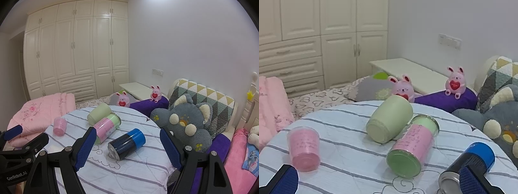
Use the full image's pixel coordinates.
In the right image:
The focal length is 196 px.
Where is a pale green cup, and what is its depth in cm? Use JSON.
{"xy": [389, 122], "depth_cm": 41.0}
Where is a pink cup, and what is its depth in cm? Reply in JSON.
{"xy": [304, 150], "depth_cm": 32.8}
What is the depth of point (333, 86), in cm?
212.2
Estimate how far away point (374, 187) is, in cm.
32.0
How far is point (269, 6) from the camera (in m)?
1.440
